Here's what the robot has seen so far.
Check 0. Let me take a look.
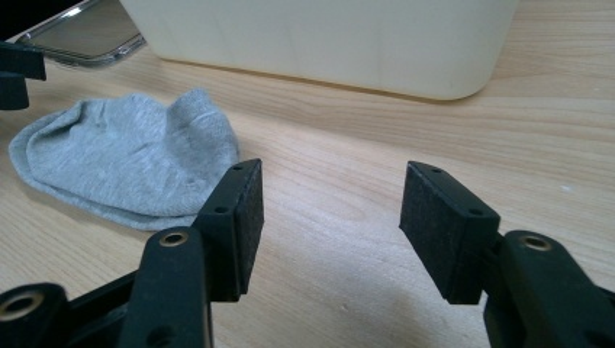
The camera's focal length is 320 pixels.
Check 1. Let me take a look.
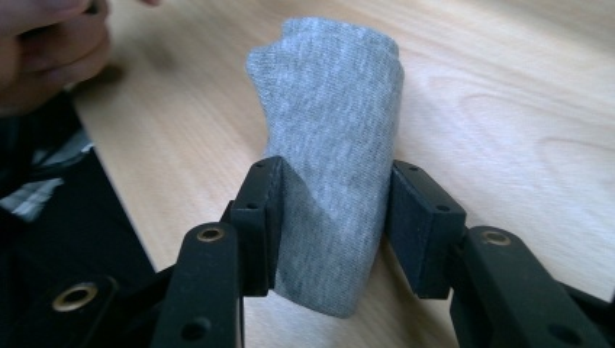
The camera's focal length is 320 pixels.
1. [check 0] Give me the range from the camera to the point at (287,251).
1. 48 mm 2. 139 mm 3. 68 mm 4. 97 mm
2
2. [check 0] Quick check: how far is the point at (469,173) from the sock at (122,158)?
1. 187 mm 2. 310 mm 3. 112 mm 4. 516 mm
1
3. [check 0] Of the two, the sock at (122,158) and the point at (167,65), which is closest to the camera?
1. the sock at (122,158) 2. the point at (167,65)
1
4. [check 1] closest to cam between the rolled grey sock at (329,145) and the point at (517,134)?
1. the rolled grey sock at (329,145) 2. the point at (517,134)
1
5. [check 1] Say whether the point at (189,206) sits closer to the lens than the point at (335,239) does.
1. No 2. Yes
1
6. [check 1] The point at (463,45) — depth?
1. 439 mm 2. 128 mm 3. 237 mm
2
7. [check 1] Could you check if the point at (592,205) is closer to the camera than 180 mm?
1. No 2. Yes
2
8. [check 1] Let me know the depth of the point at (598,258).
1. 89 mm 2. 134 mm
1
